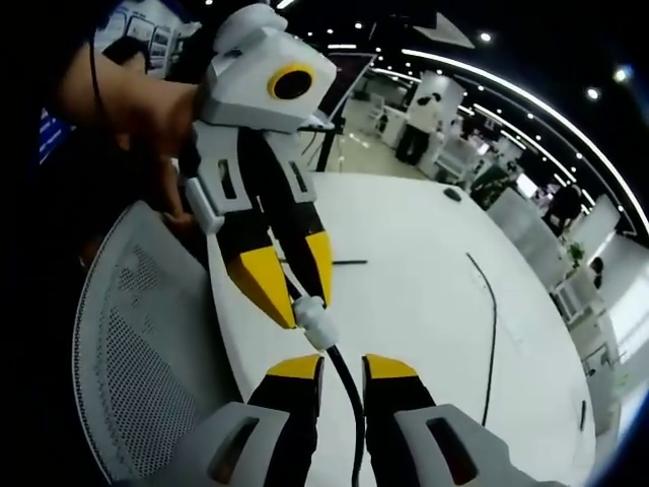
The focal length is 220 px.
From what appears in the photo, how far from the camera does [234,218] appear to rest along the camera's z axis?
9.9 centimetres

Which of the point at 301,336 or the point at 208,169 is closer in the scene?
the point at 208,169

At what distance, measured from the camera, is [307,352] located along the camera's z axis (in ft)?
0.874

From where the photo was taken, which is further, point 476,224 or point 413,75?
point 413,75

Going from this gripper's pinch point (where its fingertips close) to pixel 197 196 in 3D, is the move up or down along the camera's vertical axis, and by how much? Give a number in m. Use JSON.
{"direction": "up", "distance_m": 0.090}

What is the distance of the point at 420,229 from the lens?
1.848ft

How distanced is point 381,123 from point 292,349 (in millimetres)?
4700

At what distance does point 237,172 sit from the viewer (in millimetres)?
105

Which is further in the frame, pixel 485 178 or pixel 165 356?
pixel 485 178

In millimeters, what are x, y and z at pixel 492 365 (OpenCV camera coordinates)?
(335, 240, 316)

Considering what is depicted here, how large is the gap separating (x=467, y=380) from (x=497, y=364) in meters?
0.119

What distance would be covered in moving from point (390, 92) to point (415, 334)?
20.269ft

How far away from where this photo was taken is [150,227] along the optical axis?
0.587 feet

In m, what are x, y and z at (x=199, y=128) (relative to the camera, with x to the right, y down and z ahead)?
(-0.075, -0.070, 0.088)

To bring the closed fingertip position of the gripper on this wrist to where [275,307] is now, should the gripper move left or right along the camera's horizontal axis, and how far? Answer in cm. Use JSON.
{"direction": "left", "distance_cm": 3.4}

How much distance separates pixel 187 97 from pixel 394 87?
20.734ft

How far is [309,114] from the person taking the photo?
12.5cm

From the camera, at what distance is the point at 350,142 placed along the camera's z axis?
3.306 m

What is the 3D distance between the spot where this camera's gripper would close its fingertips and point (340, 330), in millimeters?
186

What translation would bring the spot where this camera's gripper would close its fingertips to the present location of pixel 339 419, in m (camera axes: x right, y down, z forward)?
(0.003, 0.149, 0.087)

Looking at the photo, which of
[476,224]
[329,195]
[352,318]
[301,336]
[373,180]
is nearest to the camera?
[301,336]

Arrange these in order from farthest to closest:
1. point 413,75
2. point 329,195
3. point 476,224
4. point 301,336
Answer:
point 413,75 > point 476,224 > point 329,195 > point 301,336

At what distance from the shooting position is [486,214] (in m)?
0.925

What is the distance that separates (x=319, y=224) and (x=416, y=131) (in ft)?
12.044

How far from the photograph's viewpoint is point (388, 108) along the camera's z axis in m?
3.624

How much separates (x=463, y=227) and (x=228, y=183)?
2.604 ft

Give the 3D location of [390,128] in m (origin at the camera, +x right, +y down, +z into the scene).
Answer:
(1.114, -2.436, 3.607)
